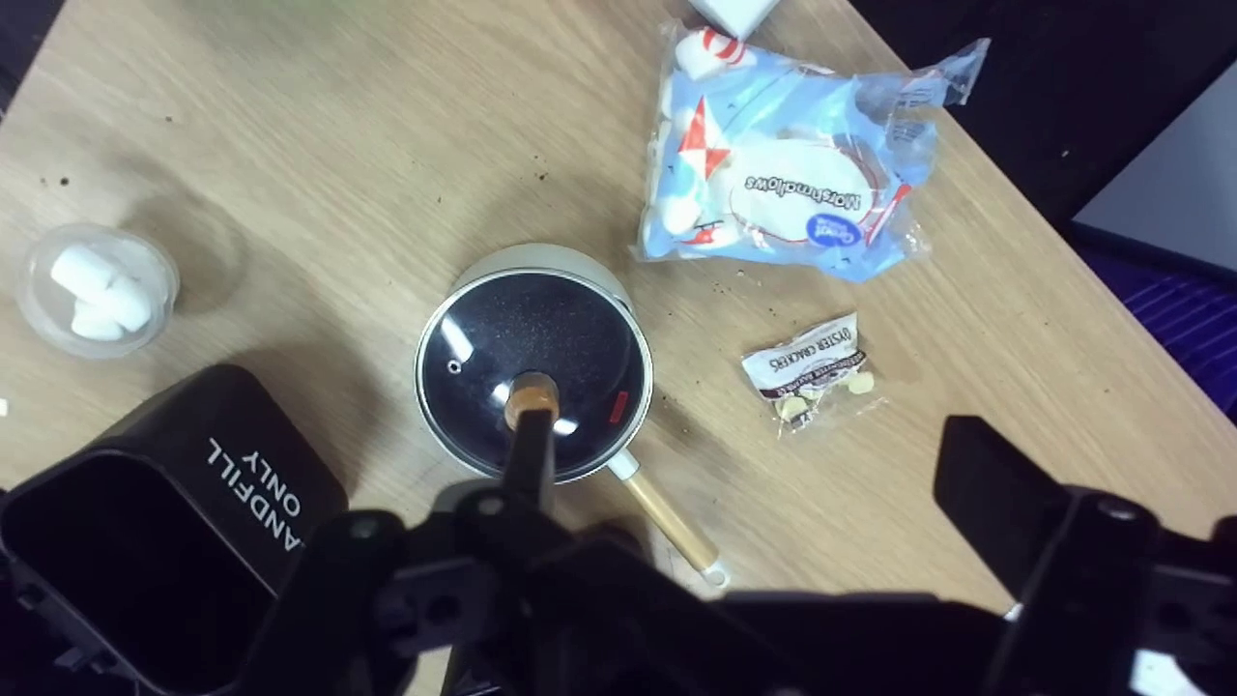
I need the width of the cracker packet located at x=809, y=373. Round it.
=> Just about 9 cm.
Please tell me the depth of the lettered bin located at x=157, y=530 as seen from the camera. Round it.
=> 54 cm, roughly.
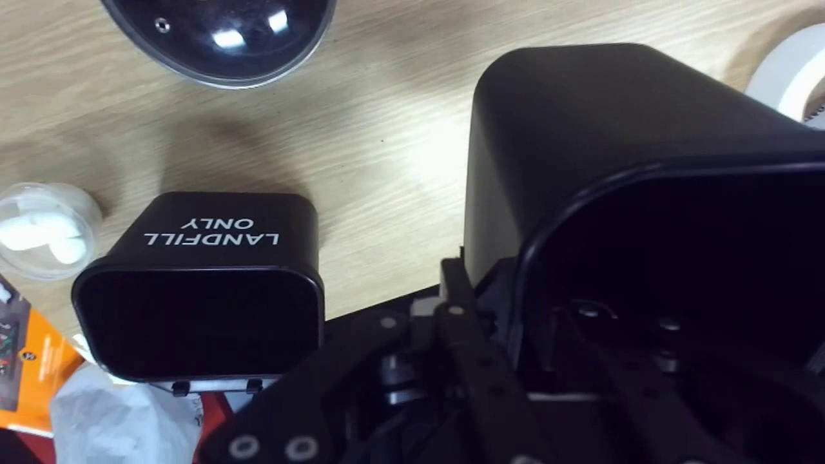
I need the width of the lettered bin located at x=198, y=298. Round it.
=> Just about 18 cm.
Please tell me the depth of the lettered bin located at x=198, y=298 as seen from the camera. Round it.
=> 50 cm, roughly.
